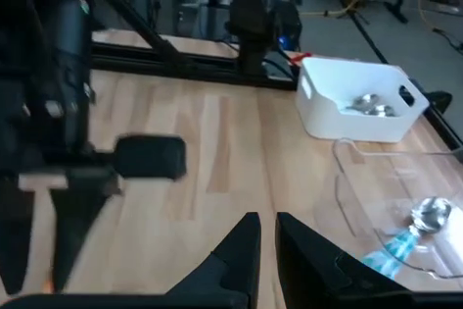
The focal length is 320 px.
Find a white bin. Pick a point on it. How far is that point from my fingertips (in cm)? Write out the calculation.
Where the fingertips would meet: pixel (274, 228), depth ≈ 10.9 cm
White bin: pixel (336, 79), depth ≈ 60.5 cm
Ahead = object depth - fingertip depth = 60.5 - 10.9 = 49.6 cm
Right of the fingertips ≈ 16.5 cm
Down from the fingertips ≈ -19.6 cm
Straight-line distance = √(ahead² + right² + down²) = √(49.6² + 16.5² + (-19.6)²) = 55.8 cm
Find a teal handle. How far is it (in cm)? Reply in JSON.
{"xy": [386, 259], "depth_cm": 36.1}
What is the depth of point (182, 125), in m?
0.510
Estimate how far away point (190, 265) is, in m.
0.342
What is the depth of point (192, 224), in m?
0.379
